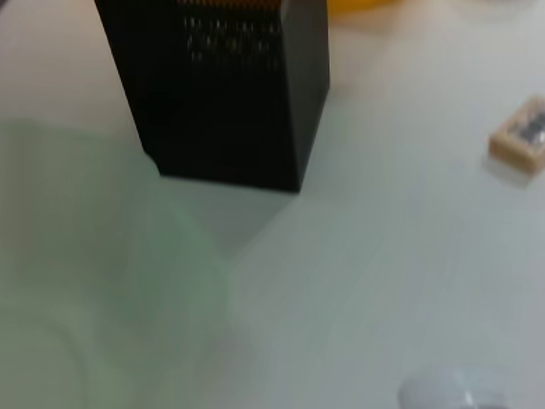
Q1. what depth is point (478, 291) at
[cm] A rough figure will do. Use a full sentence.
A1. The depth of point (478, 291) is 34 centimeters.

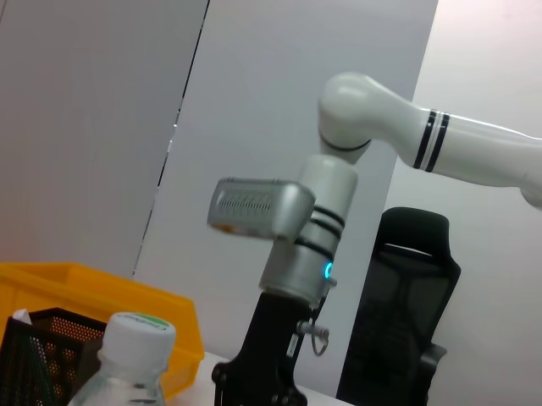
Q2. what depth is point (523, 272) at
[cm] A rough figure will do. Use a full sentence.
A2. The depth of point (523, 272) is 246 centimeters.

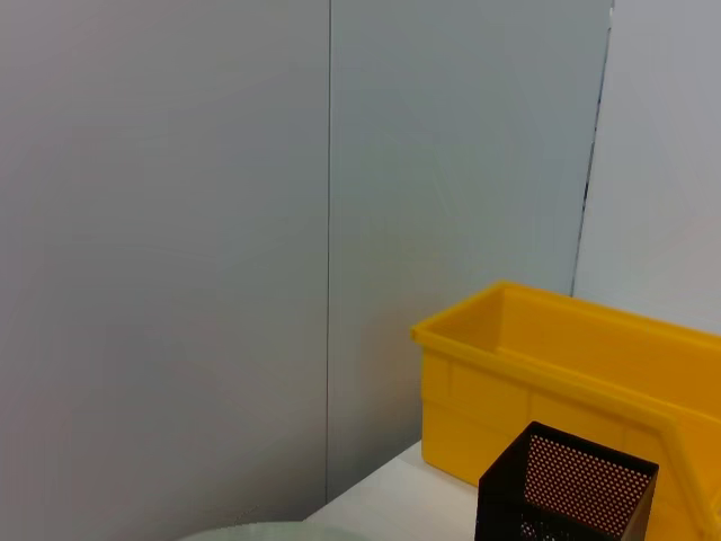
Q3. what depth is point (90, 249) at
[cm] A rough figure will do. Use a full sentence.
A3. The depth of point (90, 249) is 36 centimeters.

